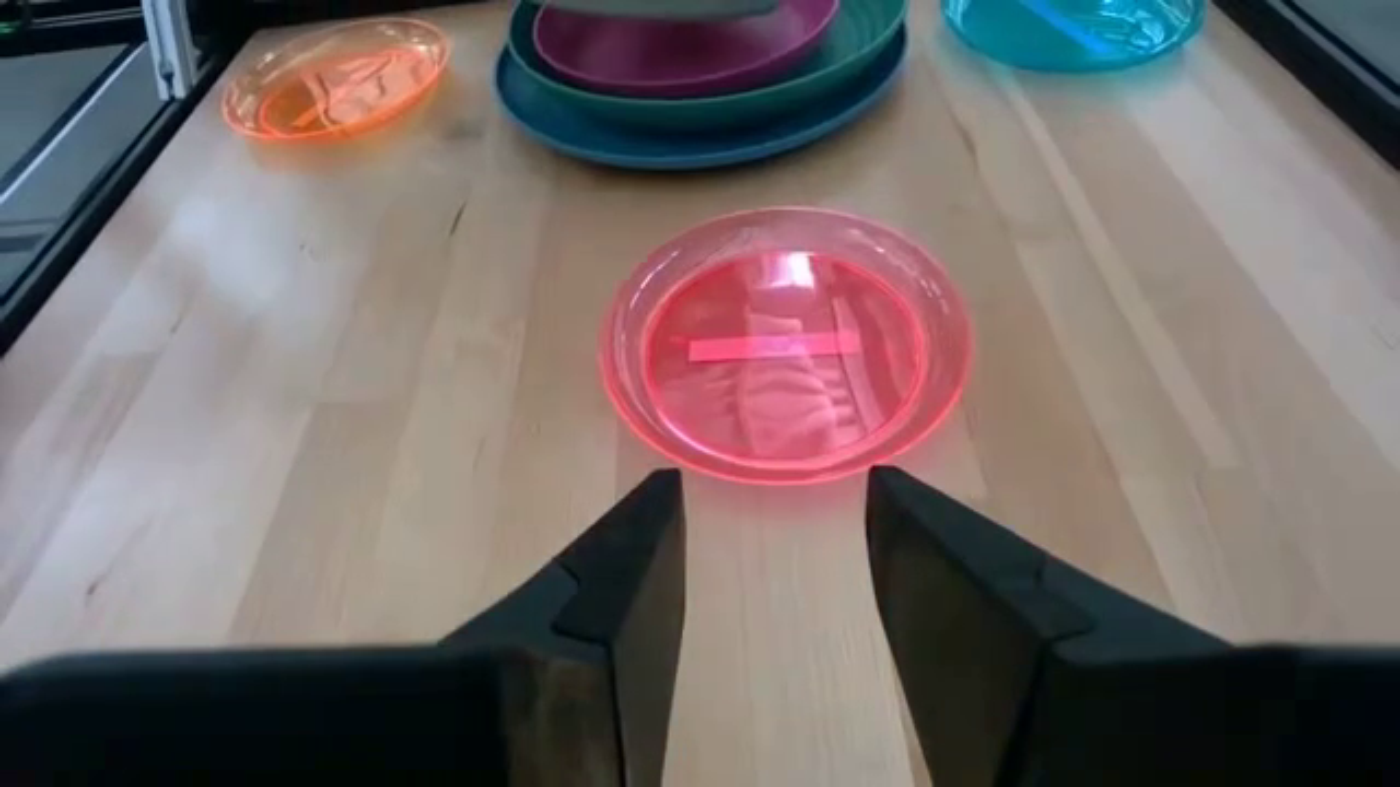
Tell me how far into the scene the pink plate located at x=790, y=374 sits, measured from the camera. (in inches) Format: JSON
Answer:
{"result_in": 12.1}
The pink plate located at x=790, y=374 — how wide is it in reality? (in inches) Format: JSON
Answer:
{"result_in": 6.4}
